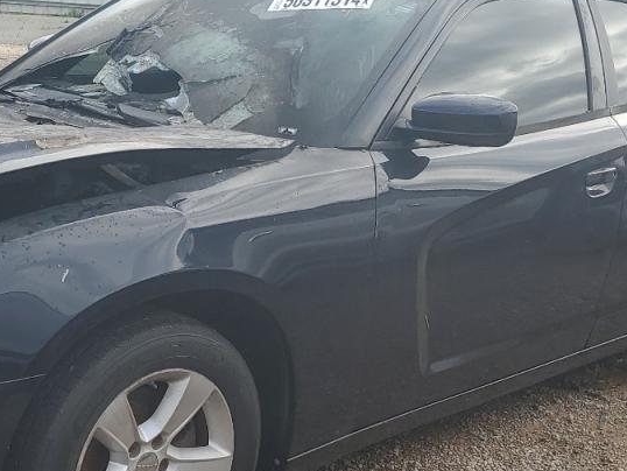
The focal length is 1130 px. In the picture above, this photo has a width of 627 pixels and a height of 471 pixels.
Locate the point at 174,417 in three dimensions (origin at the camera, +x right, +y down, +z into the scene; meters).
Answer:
(-0.34, 0.45, 2.72)

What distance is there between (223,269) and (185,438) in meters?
0.46

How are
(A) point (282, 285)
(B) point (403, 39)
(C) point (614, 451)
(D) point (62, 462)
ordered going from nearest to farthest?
(D) point (62, 462), (A) point (282, 285), (B) point (403, 39), (C) point (614, 451)

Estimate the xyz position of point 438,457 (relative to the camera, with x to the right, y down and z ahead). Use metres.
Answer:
(0.43, 0.77, 3.90)

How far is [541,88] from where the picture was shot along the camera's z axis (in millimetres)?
3872

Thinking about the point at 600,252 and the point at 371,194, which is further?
the point at 600,252

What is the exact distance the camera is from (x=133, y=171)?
9.12 feet

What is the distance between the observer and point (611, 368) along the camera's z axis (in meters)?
5.05

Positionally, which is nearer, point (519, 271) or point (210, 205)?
point (210, 205)

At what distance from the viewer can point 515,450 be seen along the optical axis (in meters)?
4.02

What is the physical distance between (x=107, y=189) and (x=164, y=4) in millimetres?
1495

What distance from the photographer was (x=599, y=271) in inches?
157

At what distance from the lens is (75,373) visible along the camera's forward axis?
2467mm

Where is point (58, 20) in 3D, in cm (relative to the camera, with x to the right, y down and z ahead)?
(-585, -492, 2596)

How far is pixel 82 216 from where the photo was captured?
2564 mm

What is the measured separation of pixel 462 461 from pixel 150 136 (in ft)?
5.51

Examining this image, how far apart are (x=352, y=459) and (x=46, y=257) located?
1.74 meters

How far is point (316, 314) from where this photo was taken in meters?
3.00

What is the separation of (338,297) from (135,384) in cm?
69

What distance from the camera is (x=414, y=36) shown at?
11.5ft

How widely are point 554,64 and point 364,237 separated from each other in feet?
4.05

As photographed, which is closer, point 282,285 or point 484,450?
point 282,285

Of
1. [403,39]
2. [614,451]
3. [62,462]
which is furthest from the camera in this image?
[614,451]
